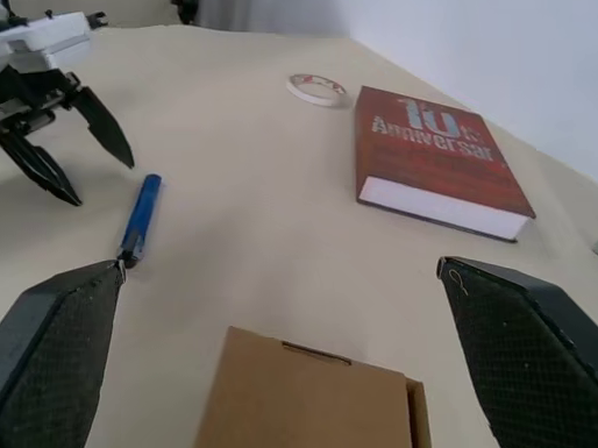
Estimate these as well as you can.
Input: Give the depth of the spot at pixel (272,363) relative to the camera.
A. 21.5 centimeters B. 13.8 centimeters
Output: A. 21.5 centimeters
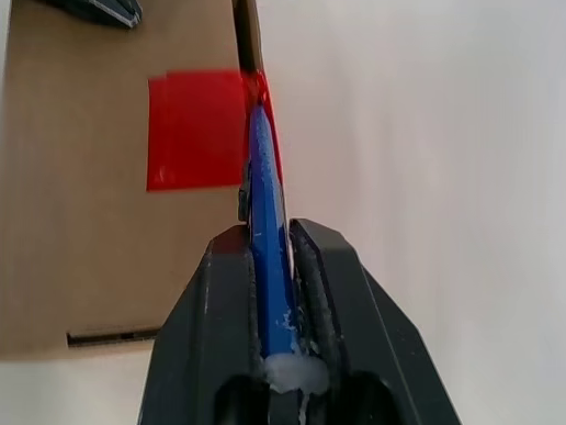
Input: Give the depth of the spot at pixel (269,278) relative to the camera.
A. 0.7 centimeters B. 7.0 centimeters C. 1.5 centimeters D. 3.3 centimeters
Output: B. 7.0 centimeters
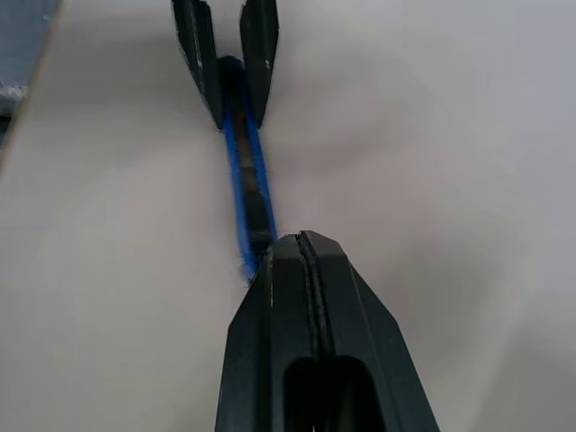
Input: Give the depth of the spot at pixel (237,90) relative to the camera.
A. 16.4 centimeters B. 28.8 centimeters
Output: A. 16.4 centimeters
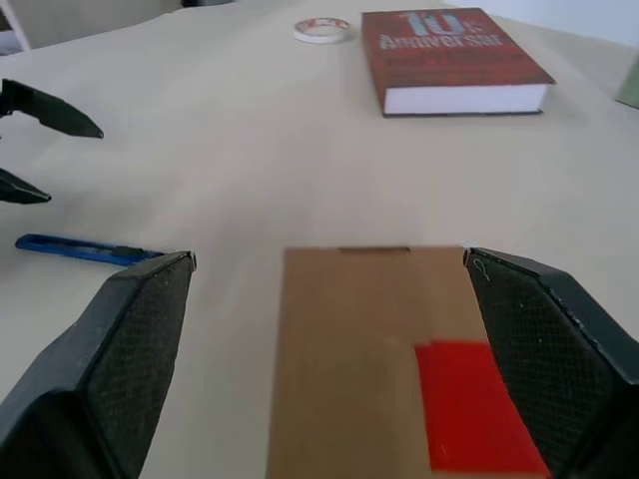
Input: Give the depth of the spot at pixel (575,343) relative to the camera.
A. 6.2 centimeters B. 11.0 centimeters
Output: A. 6.2 centimeters
